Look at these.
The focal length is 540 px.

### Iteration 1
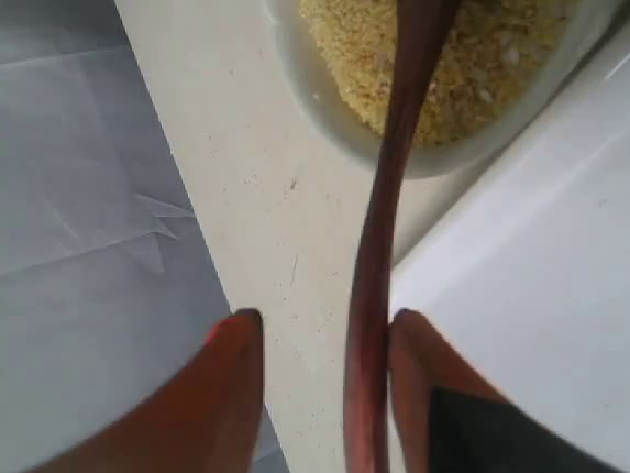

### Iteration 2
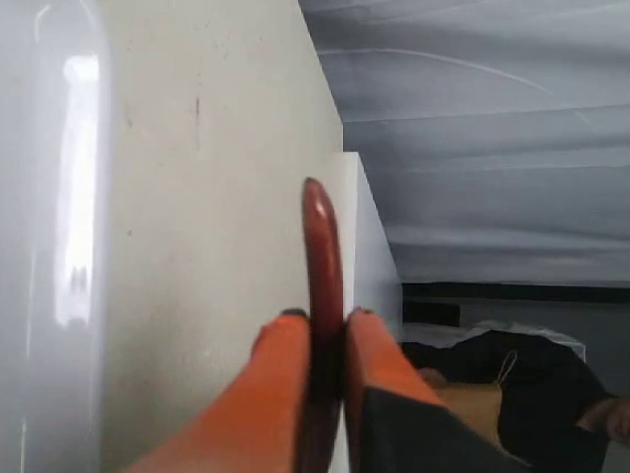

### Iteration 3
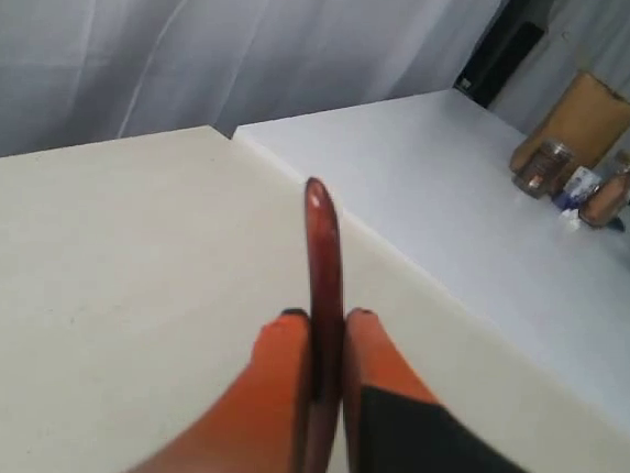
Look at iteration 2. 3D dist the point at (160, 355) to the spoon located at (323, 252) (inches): 4.6
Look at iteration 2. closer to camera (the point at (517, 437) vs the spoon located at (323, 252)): spoon located at (323, 252)
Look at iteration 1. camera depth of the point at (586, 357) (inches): 6.7
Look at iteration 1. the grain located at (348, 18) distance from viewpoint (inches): 6.3
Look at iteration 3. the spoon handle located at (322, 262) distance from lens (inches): 4.4
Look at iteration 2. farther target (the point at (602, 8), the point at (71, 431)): point at (602, 8)
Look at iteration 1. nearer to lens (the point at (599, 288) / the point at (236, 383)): point at (236, 383)
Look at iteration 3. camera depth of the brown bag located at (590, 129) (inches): 43.3
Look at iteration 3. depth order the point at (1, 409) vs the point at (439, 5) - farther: point at (439, 5)
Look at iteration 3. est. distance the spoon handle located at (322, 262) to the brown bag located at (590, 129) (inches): 45.6
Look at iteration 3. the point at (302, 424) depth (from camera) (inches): 3.0
